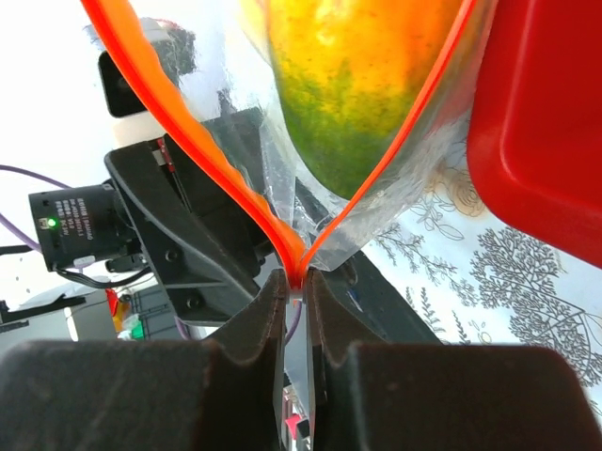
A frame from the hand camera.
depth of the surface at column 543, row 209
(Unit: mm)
~87 mm.
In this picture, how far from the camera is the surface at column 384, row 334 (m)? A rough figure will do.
~0.34 m.
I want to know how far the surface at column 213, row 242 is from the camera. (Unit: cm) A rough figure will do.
~18 cm.
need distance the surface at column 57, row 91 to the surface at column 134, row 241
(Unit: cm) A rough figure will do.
~43 cm.
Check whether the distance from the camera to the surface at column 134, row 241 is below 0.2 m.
No.
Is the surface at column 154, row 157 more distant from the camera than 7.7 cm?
Yes.
